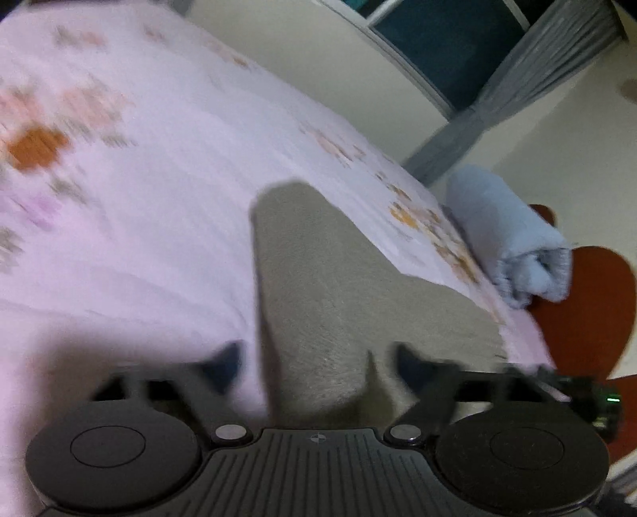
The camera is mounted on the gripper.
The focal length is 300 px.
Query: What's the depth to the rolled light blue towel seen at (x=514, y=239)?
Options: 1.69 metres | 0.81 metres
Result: 0.81 metres
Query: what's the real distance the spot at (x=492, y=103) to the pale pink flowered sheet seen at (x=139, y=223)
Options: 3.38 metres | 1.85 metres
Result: 1.85 metres
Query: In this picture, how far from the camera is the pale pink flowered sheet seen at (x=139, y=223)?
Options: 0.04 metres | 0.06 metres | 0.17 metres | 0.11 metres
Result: 0.17 metres
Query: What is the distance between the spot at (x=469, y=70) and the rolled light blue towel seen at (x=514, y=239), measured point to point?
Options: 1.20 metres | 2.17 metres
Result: 1.20 metres
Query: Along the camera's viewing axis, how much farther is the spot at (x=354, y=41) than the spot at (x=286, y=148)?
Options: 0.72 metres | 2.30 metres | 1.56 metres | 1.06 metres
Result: 0.72 metres
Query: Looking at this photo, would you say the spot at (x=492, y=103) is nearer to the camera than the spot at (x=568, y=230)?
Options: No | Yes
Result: No
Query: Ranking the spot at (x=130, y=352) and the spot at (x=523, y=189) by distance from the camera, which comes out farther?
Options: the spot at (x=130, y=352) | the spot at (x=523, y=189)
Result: the spot at (x=523, y=189)
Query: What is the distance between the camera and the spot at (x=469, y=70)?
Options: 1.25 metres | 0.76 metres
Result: 1.25 metres
